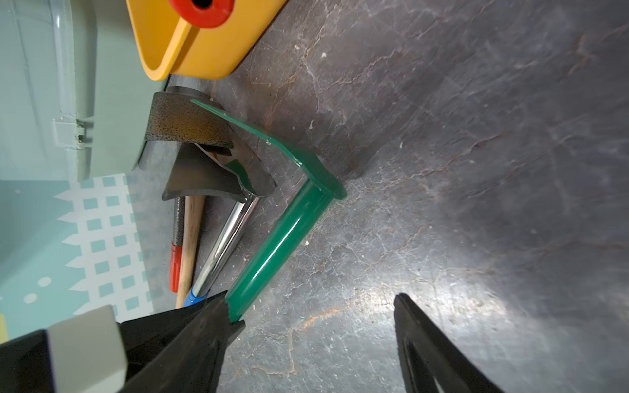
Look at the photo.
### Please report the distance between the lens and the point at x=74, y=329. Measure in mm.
94 millimetres

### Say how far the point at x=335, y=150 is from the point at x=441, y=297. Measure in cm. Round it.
11 centimetres

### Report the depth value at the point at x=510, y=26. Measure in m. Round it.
0.10 metres

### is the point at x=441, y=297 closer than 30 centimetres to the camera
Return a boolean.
True

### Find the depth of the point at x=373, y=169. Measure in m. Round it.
0.15 metres

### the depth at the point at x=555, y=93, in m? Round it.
0.09 metres

